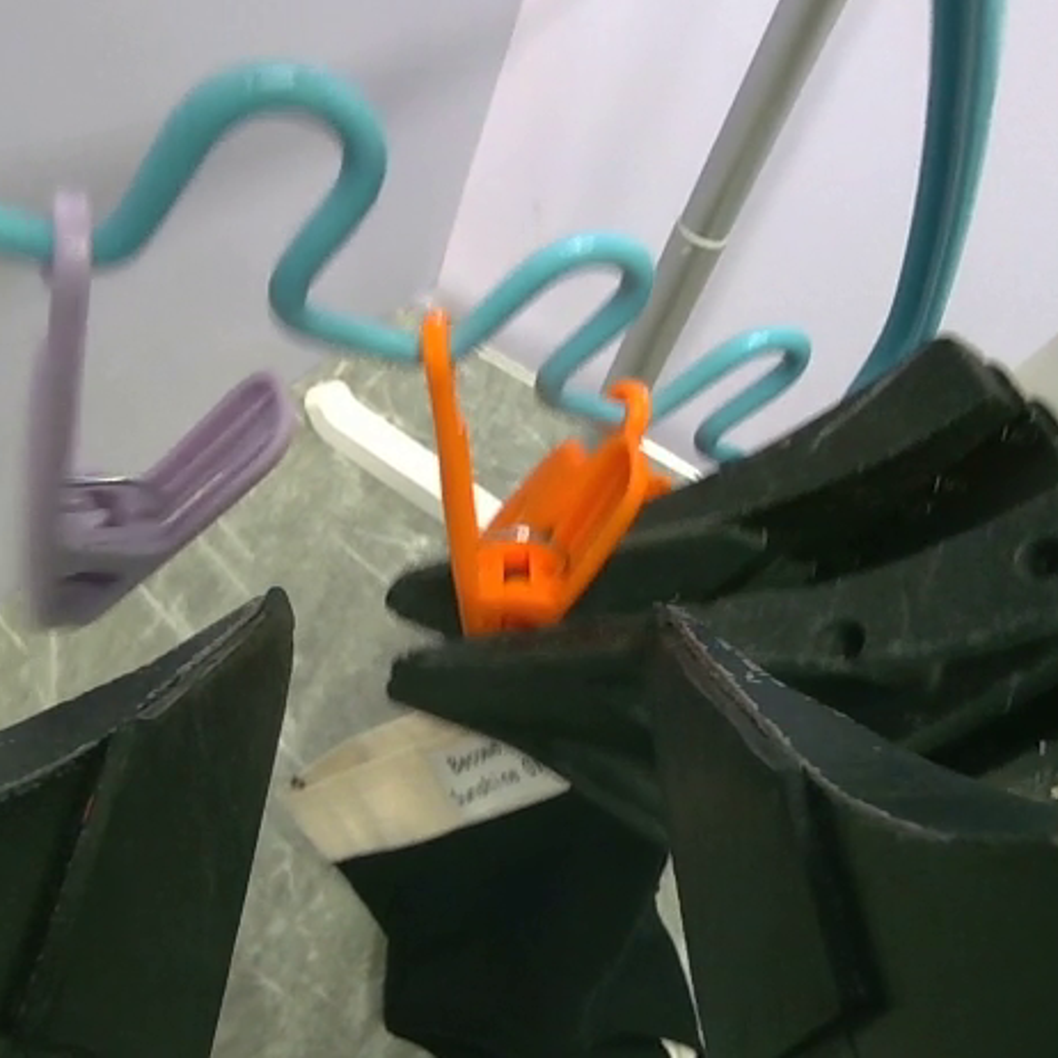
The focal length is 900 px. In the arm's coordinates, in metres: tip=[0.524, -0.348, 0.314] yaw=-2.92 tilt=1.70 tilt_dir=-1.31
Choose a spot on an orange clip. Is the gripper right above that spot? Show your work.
Orange clip: at (523, 571)
Where the gripper would land: (442, 681)
Gap right in the picture ~ 0.010 m
Gap up in the picture ~ 0.016 m
Picture right, in the arm's axes = (cos(yaw), sin(yaw)) = (cos(-2.92), sin(-2.92)) = (-0.976, -0.220)
Picture up, in the arm's axes = (-sin(yaw), cos(yaw)) = (0.220, -0.976)
Move = gap right * picture right + gap up * picture up = 0.010 * (-0.976, -0.220) + 0.016 * (0.220, -0.976) = (-0.006, -0.018) m
Target = tip + move = (0.524, -0.348) + (-0.006, -0.018) = (0.518, -0.366) m
Distance to move = sqrt((-0.006)**2 + (-0.018)**2) = 0.019 m
Lined up (within 0.02 m)? 0.019 < 0.02, so yes
